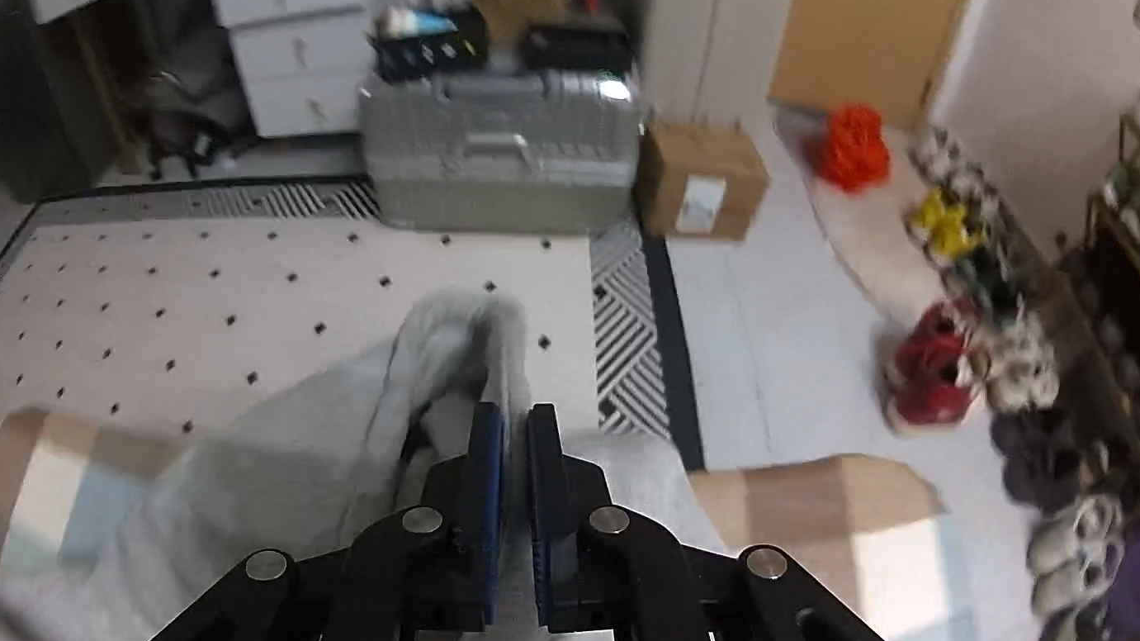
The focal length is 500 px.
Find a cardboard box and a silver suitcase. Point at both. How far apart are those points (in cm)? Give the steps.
Cardboard box: pixel (706, 182), depth ≈ 93.0 cm
Silver suitcase: pixel (499, 149), depth ≈ 88.2 cm
Difference in the image plane ≈ 40.8 cm
Depth difference = 93.0 − 88.2 = 4.8 cm
Straight-line distance = √(difference in the image plane² + depth difference²) = √(40.8² + 4.8²) = 41.1 cm
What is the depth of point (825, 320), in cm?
88.7
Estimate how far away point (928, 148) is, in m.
1.153
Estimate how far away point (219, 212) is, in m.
1.101
